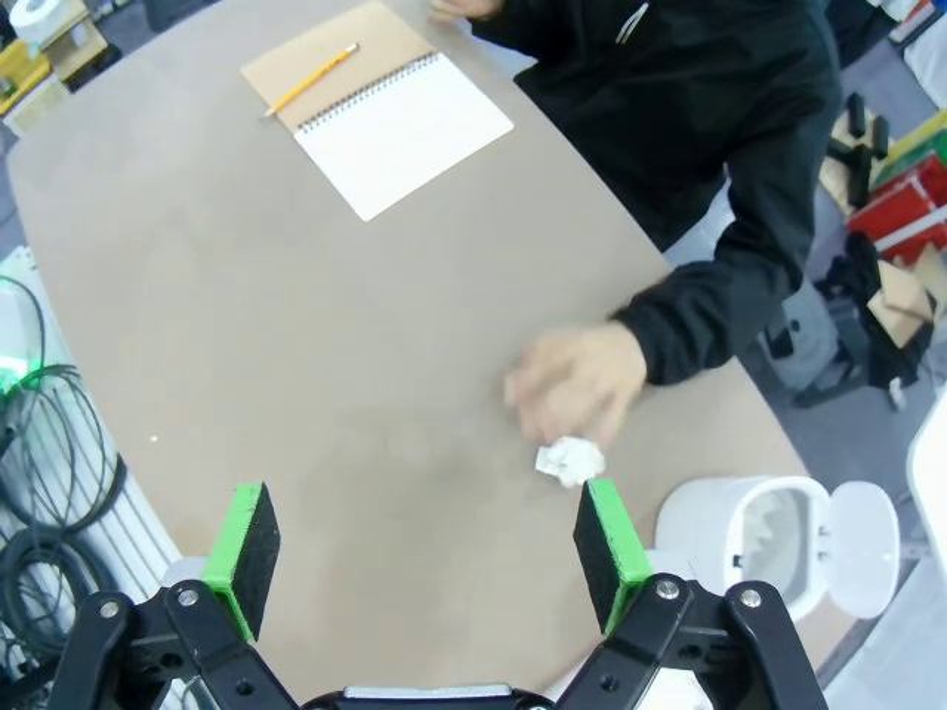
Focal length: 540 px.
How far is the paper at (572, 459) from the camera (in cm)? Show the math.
Physical size ≈ 5.7 cm
Edge pixels: (545, 473), (598, 448)
Size in pixels = √((598 - 545)² + (473 - 448)²) = 59 px
Depth = focal length × physical size / size in pixels = 540 × 5.7 / 59 = 52.2 cm
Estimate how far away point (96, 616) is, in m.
0.08
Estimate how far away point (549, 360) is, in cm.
45.1
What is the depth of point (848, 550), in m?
0.36
